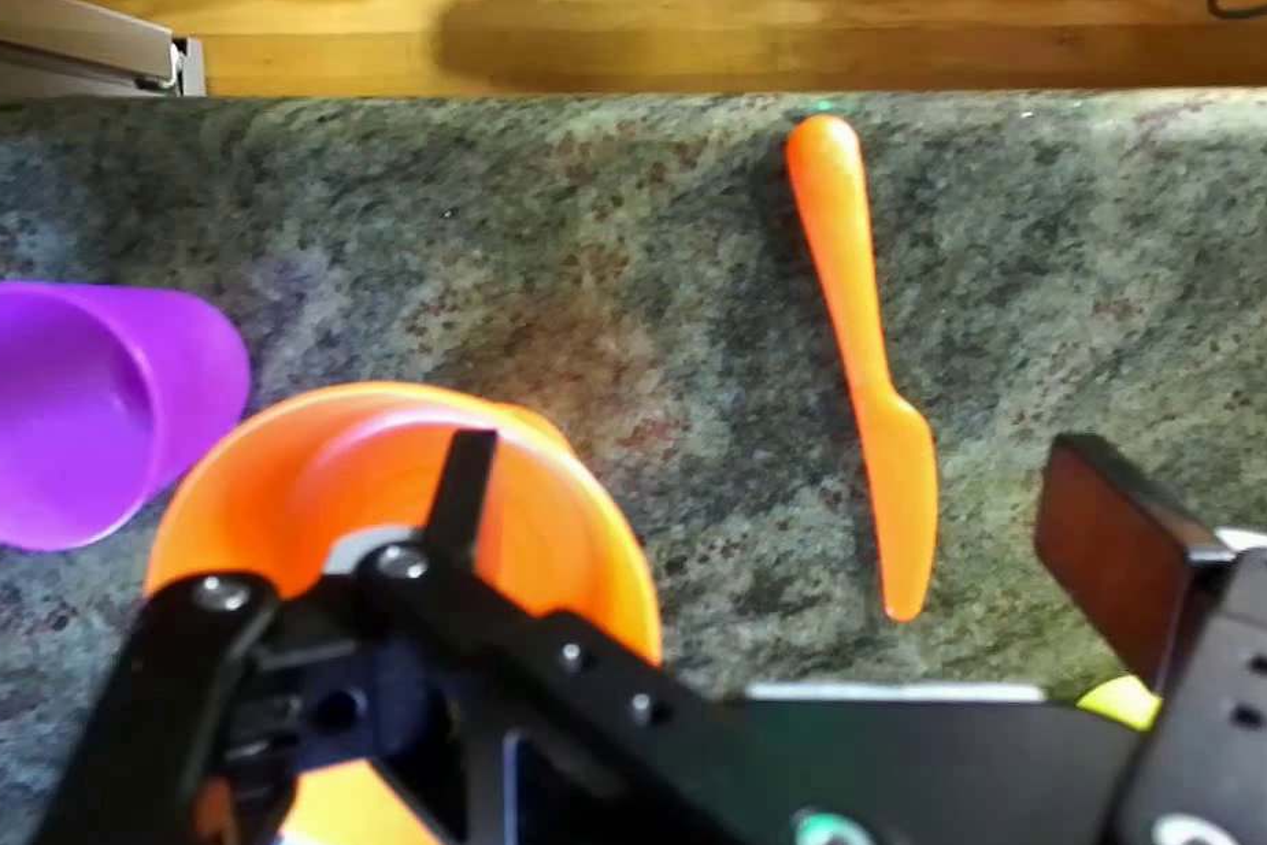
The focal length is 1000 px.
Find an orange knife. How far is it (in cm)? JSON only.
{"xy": [828, 180], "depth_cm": 31.9}
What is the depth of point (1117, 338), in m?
0.327
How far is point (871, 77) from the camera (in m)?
1.182
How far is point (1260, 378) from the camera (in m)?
0.324
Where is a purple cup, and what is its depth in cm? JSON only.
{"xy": [73, 382], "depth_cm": 34.5}
